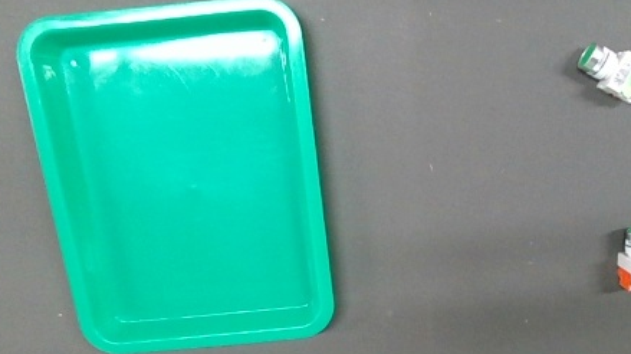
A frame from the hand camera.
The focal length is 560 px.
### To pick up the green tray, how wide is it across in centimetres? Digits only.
26.5

